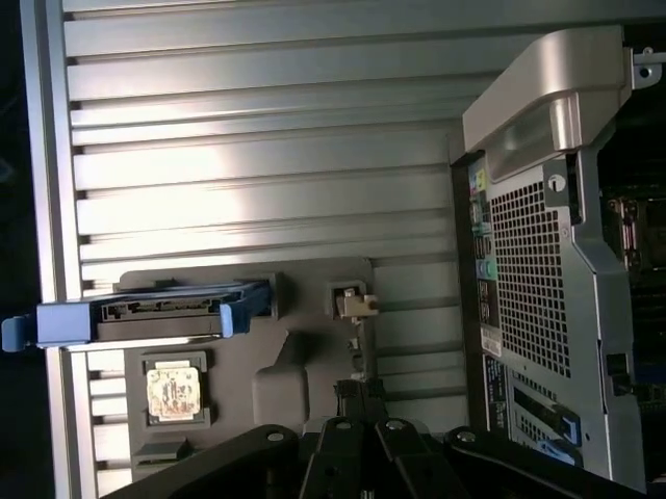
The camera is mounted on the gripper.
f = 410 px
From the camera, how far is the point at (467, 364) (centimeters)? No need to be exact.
Approximately 35 cm
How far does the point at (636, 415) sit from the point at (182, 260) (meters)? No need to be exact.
Approximately 0.33 m
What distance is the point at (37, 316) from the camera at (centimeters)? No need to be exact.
Approximately 20 cm
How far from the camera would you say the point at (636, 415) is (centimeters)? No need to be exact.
Approximately 19 cm
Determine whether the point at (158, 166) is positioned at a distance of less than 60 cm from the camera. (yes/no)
Yes
